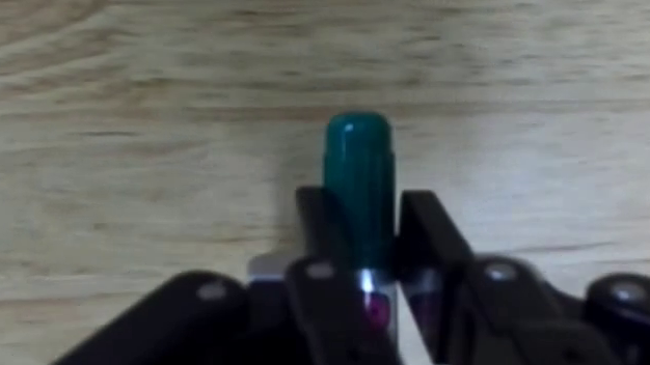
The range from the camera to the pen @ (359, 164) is 6.8 inches.
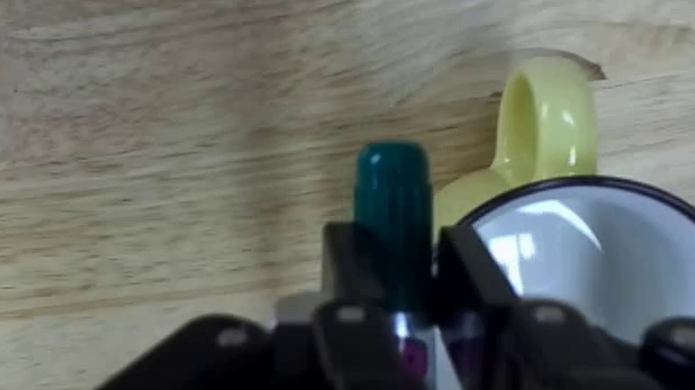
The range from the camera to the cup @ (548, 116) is 9.5 inches.
